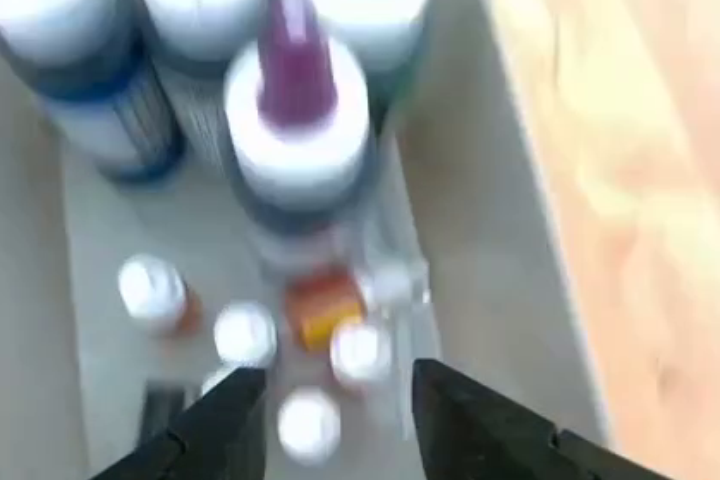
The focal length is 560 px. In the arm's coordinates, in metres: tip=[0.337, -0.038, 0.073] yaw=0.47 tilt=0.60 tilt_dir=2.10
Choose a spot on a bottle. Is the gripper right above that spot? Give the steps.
Bottle: at (294, 100)
Spot straight below the gripper: (328, 396)
Error right in the image ≈ -0.009 m
Error up in the image ≈ 0.047 m
Image right, in the arm's axes = (cos(yaw), sin(yaw)) = (cos(0.47), sin(0.47)) = (0.892, 0.453)
Image up, in the arm's axes = (-sin(yaw), cos(yaw)) = (-0.453, 0.892)
Move = error right × image right + error up × image up = -0.009 × (0.892, 0.453) + 0.047 × (-0.453, 0.892) = (-0.029, 0.038) m
Goal = tip + move = (0.337, -0.038) + (-0.029, 0.038) = (0.308, 0.000) m
Distance to move = √((-0.029)² + 0.038²) = 0.048 m
Lined up (within 0.02 m)? 0.048 ≥ 0.02, so no
